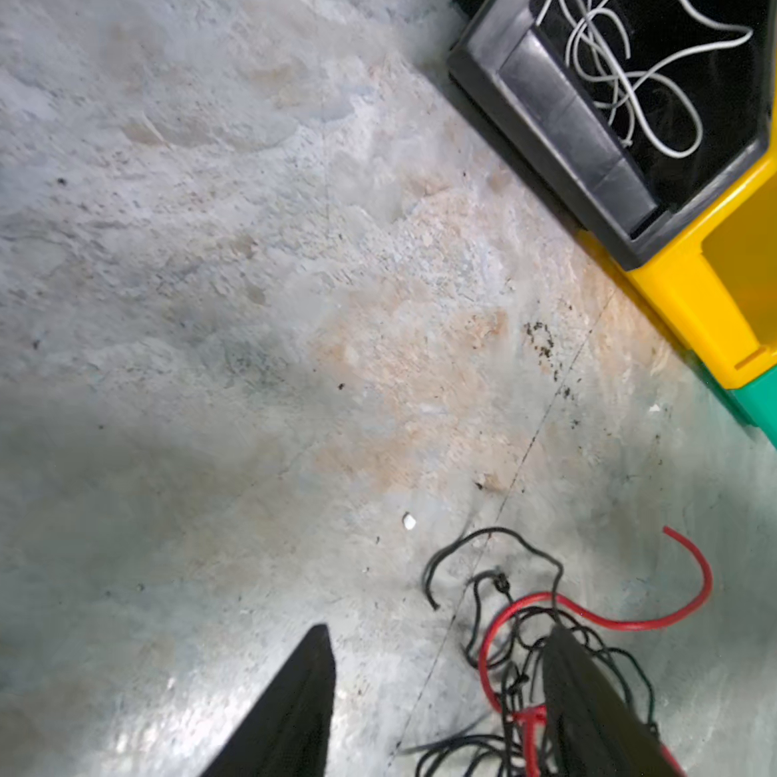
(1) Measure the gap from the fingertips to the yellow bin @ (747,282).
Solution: 0.296 m
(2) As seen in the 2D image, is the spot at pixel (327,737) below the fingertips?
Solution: yes
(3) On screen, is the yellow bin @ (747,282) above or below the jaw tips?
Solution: above
